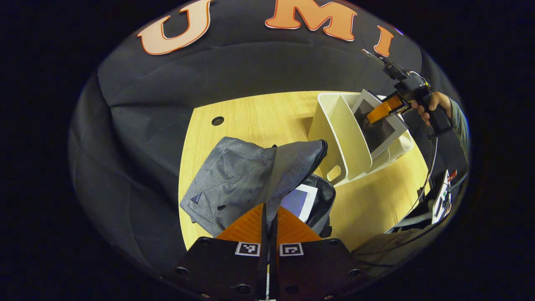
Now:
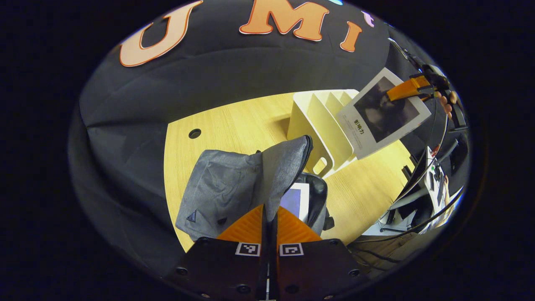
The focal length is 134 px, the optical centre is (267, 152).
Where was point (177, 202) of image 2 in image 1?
[188, 183]
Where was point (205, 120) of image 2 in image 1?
[229, 109]
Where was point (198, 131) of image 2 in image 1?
[222, 118]
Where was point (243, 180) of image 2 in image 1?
[253, 173]
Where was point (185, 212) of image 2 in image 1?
[192, 193]
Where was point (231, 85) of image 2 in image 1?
[258, 77]
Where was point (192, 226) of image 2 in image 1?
[194, 207]
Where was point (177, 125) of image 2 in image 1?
[202, 110]
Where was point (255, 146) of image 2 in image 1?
[274, 140]
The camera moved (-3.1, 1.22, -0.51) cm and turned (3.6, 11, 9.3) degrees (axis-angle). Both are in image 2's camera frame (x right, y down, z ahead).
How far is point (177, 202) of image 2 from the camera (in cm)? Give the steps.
In image 1: (188, 183)
Lens distortion: too large to triangulate
Depth ≈ 33.6 cm
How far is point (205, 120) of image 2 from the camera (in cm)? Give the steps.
In image 1: (229, 109)
Lens distortion: too large to triangulate
Depth ≈ 54.0 cm
